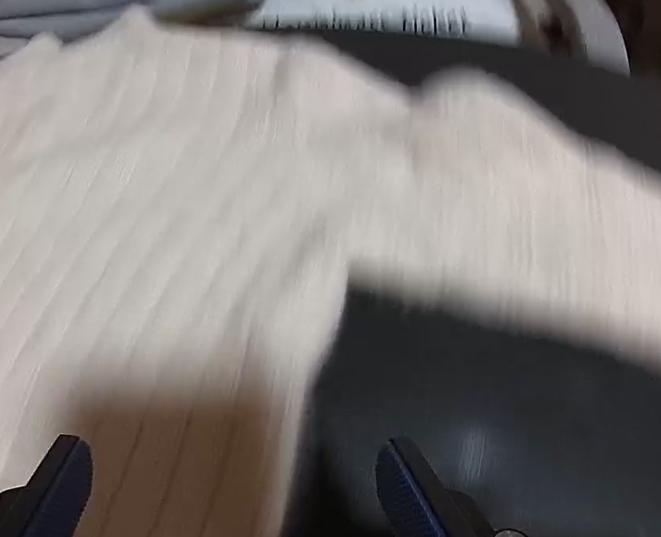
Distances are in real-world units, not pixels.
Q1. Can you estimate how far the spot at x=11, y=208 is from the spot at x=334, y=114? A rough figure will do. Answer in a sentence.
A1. I'd say 19 centimeters.

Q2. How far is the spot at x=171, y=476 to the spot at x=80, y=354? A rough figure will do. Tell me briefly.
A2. Roughly 7 centimeters in a straight line.

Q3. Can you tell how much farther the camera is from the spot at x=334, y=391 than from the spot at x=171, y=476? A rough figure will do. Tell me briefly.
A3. Something like 3 centimeters.

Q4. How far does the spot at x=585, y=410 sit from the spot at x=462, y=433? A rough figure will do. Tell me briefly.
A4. About 6 centimeters.

